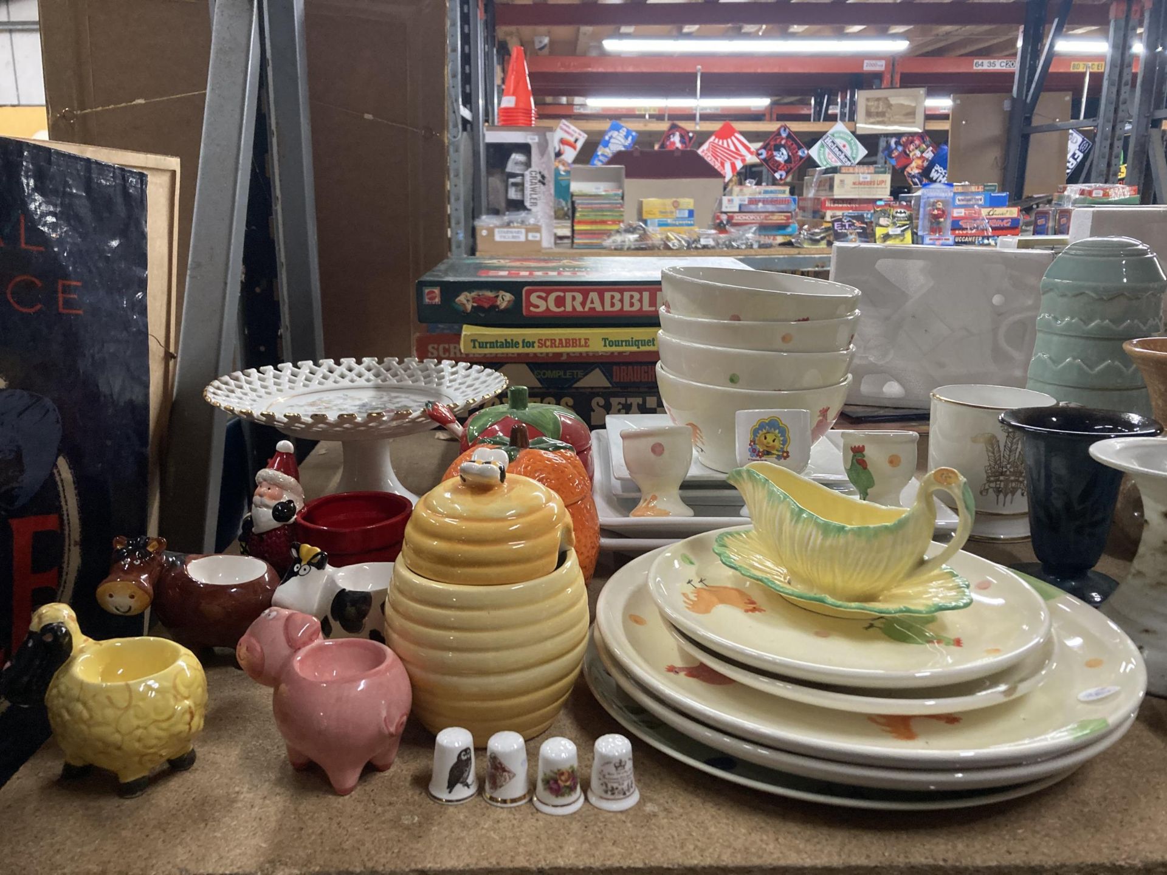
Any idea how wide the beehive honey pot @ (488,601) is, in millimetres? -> 91 mm
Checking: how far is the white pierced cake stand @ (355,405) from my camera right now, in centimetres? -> 85.1 cm
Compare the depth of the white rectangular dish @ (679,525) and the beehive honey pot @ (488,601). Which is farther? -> the white rectangular dish
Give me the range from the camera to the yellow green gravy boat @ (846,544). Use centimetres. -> 59.0 cm
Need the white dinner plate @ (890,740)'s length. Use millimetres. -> 230 mm
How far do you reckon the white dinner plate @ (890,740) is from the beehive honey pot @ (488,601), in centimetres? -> 18.5 cm
